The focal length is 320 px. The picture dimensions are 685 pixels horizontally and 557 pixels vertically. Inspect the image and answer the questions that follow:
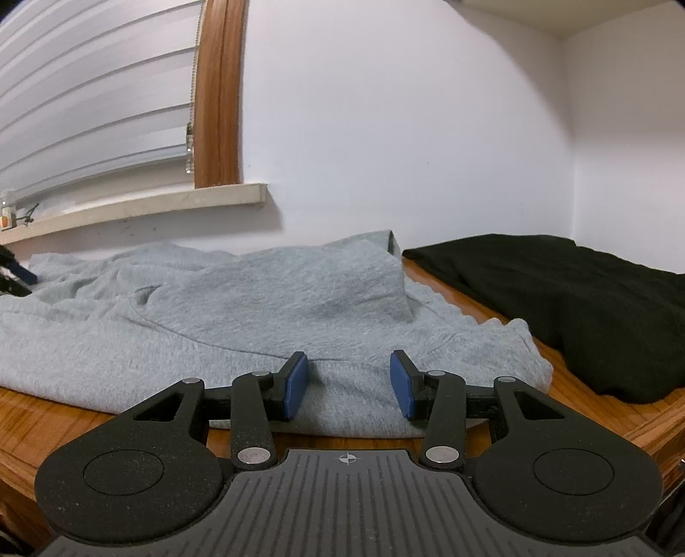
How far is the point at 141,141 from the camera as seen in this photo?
1.427 feet

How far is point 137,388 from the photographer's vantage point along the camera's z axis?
0.383ft

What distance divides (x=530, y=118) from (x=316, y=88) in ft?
1.19

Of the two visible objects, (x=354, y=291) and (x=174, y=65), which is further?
(x=174, y=65)

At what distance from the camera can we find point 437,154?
462 mm

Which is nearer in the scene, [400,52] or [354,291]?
[354,291]

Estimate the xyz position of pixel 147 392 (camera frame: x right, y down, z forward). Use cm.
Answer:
(-9.0, 4.5, 11.6)

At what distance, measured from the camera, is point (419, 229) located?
0.48 metres

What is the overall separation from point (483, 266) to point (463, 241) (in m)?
0.12

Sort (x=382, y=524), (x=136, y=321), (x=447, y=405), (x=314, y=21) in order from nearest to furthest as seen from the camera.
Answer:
(x=382, y=524)
(x=447, y=405)
(x=136, y=321)
(x=314, y=21)

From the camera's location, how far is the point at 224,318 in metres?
0.16

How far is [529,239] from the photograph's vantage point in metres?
0.42

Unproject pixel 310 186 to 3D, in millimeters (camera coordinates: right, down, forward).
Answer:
(-58, -148, 441)

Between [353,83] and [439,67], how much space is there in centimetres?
15.3

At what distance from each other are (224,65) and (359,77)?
207mm

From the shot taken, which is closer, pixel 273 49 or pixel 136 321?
pixel 136 321

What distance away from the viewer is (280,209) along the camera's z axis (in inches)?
17.44

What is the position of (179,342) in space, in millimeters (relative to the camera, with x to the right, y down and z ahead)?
(-88, 27, 147)

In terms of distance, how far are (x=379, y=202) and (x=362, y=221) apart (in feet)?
0.12

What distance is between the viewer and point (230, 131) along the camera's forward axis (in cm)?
40.1

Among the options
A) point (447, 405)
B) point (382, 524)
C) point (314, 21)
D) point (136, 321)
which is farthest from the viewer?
point (314, 21)

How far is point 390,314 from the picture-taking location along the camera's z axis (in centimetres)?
17.9

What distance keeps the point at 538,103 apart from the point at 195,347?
60.3 cm
